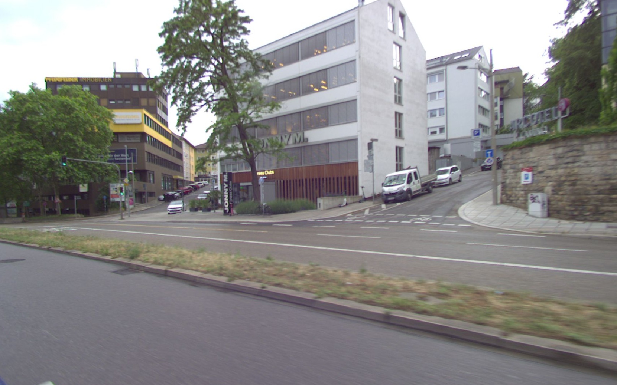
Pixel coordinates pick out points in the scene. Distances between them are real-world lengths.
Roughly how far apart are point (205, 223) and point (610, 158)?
22.6m

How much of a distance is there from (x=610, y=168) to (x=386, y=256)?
41.0 feet

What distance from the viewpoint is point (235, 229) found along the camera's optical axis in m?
20.0

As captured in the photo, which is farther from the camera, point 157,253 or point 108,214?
point 108,214

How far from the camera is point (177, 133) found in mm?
31149

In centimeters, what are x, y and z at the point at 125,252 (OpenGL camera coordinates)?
(-496, -159, -980)

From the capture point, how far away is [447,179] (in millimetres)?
34353

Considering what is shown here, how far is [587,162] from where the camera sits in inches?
645

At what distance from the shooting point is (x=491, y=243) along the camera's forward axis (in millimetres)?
11427

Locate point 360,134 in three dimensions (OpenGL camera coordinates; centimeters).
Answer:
(441, 480, -3182)

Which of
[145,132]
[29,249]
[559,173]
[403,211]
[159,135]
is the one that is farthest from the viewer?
[159,135]

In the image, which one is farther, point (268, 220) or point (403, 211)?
point (268, 220)

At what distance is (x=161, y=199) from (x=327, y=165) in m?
45.4

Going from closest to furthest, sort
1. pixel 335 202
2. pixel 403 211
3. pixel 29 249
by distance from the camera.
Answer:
pixel 29 249, pixel 403 211, pixel 335 202

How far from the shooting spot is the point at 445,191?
98.5 feet

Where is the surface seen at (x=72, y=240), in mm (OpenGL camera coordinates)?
(-8998, -1796, -13689)

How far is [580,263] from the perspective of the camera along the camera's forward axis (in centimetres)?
793

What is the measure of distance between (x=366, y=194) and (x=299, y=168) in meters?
7.47

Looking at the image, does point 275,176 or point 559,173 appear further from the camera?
point 275,176

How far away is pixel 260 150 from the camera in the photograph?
108ft

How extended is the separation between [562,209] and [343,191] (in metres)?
17.9

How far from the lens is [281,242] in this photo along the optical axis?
12891mm

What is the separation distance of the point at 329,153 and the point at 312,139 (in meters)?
2.44
